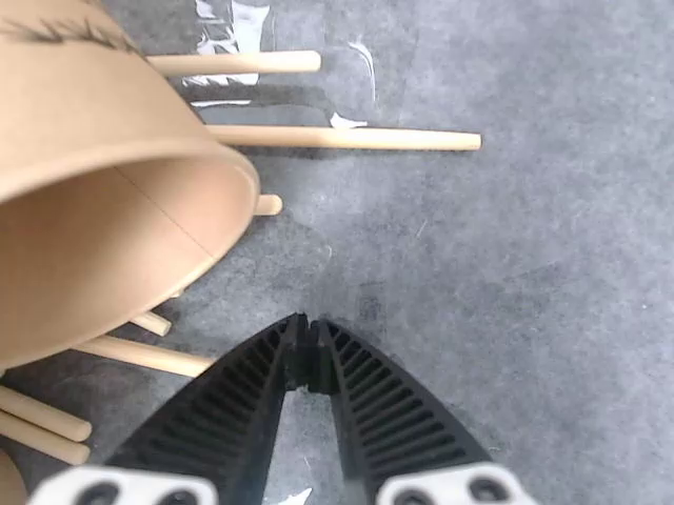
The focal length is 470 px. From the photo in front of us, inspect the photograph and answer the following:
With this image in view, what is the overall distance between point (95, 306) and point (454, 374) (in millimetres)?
99

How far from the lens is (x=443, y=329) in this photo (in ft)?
0.448

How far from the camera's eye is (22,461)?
13.6cm

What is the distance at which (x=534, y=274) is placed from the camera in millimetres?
137

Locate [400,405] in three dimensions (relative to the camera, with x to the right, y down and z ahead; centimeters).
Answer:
(1.1, 3.1, 9.6)

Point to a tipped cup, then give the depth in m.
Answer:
(105,221), 0.131 m

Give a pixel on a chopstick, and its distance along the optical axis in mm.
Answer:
(342, 136), 138 mm

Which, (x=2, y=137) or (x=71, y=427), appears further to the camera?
(x=71, y=427)

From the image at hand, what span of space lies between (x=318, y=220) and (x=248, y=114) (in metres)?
0.040

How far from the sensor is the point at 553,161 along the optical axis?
141 mm

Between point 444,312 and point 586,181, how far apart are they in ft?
0.186

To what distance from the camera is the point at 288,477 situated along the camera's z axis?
0.438 ft

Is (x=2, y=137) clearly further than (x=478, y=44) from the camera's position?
No

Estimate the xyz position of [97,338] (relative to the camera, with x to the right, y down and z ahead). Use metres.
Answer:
(-0.071, 0.024, 0.135)

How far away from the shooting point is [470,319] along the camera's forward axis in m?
0.137

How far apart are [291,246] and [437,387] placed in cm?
5.9

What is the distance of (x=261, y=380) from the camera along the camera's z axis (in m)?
0.106

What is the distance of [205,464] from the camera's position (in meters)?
0.082
